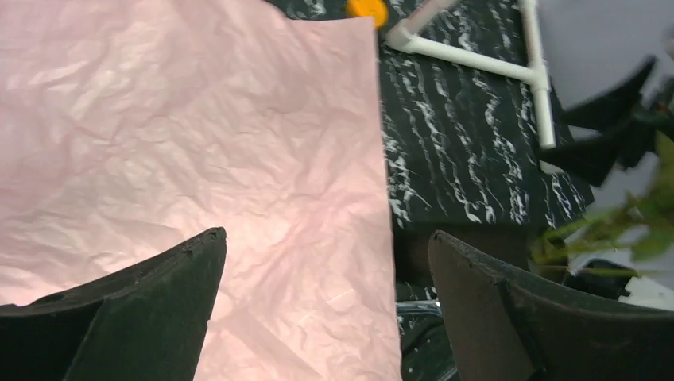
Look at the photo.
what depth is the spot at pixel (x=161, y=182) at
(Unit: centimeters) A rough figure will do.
40 cm
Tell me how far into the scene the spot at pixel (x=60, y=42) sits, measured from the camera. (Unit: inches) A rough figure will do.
15 in
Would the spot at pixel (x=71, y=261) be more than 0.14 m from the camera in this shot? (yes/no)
Yes
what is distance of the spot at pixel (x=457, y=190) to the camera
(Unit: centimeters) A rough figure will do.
60 cm
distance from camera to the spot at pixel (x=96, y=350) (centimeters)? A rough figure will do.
7 cm
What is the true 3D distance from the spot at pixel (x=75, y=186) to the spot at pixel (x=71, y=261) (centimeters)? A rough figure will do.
8 cm
